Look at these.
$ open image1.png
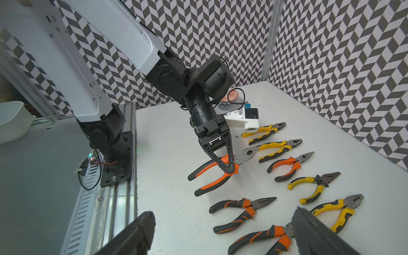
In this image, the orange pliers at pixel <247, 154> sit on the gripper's right.
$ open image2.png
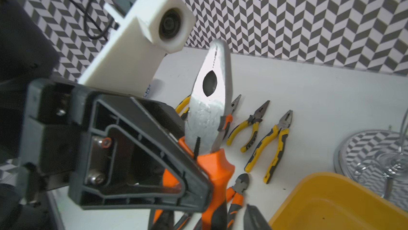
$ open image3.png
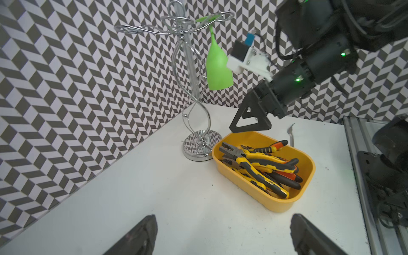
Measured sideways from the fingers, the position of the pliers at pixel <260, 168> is 4.2 in right.
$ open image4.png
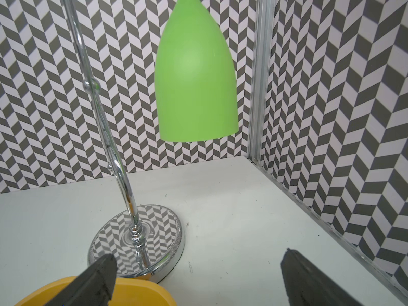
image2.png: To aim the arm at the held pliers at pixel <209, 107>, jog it 0.2 in right and 2.1 in up.
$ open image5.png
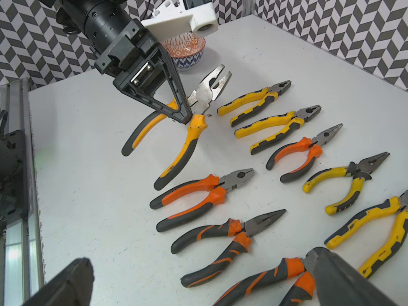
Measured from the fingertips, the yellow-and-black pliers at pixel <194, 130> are 6.5 in away.
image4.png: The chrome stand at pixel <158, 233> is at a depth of 10.3 in.
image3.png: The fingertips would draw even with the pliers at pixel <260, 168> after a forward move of 8.2 in.
